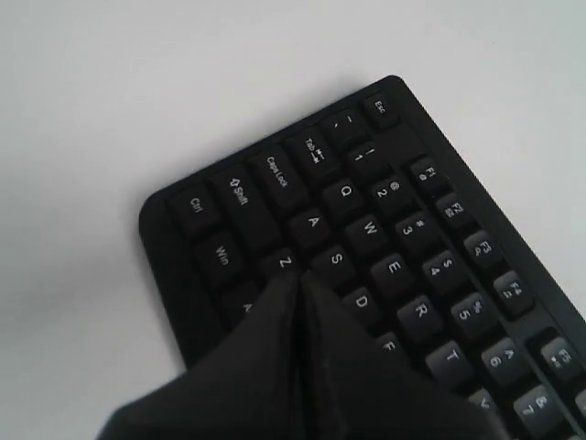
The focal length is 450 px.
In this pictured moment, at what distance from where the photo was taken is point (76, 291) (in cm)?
19.3

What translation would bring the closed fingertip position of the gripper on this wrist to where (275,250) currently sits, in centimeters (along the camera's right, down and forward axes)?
(-0.9, -1.4, 6.5)

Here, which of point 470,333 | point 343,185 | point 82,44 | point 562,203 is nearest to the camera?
point 470,333

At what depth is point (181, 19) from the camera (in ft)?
0.813

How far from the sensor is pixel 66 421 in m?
0.176

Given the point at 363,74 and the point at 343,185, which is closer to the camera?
the point at 343,185

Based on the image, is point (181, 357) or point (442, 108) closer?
point (181, 357)

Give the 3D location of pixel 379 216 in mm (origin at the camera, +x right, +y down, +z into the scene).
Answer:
(37, 6, 191)

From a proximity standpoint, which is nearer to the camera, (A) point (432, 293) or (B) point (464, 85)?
(A) point (432, 293)

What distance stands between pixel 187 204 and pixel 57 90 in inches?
3.91

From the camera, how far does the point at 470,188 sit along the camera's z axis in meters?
0.195

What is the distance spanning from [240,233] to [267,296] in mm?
90

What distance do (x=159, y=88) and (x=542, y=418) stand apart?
0.218 m

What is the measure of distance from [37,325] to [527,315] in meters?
0.197

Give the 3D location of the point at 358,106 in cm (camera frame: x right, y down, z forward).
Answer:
(3.1, -4.5, 21.1)

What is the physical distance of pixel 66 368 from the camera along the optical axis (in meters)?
0.182

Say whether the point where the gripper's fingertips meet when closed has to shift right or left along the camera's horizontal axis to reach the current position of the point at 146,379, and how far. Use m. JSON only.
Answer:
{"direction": "left", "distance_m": 0.060}

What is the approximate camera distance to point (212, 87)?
23.3cm

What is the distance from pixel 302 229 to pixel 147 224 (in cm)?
6.6

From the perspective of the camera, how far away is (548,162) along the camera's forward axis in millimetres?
226

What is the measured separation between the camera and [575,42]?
0.255 metres

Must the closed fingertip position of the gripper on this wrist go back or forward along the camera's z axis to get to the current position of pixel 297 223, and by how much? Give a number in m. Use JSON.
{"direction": "forward", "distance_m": 0.068}

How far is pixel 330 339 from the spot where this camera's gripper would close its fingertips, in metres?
0.041

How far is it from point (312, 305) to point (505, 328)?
0.115 m

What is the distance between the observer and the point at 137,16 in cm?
24.7

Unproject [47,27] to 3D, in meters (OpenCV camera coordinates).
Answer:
(-0.130, -0.092, 0.241)

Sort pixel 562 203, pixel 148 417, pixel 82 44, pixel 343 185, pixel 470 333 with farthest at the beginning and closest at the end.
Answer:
pixel 82 44 > pixel 562 203 > pixel 343 185 > pixel 470 333 > pixel 148 417
